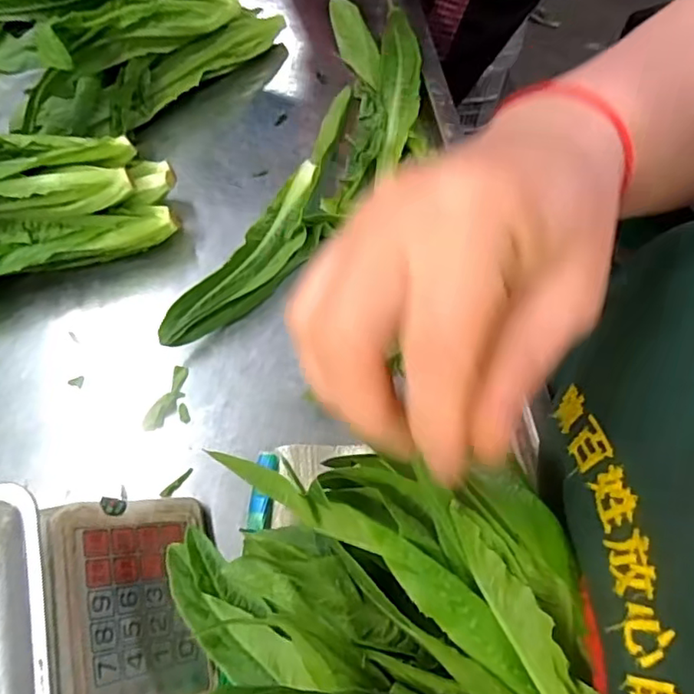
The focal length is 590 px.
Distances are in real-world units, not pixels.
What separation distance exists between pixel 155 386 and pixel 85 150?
0.603 feet

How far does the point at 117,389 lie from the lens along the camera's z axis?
44.9cm

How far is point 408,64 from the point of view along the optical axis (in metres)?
0.55

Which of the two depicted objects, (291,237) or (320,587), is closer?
(320,587)

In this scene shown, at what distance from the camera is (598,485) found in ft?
0.72

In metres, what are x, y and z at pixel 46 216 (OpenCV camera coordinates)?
(-0.227, -0.097, 0.446)

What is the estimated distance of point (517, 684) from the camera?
0.728 ft

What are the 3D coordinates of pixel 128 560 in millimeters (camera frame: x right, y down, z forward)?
(-131, 128, 340)

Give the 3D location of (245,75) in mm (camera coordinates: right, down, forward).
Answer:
(-100, -262, 591)

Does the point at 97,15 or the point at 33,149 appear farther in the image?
the point at 97,15

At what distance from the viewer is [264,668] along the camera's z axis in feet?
0.85

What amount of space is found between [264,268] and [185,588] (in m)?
0.28

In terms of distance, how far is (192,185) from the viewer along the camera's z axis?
530 millimetres

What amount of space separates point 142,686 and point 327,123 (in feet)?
1.54

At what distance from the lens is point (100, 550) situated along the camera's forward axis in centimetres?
32.9

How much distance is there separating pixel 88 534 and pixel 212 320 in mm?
195

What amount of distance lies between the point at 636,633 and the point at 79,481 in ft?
1.21

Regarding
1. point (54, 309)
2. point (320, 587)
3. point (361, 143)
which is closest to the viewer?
point (320, 587)

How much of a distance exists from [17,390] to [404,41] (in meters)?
0.46

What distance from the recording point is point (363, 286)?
16.0 cm

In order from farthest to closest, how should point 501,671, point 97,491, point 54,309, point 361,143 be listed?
point 361,143 > point 54,309 > point 97,491 > point 501,671

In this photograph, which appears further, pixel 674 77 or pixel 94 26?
pixel 94 26

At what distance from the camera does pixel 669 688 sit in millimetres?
184
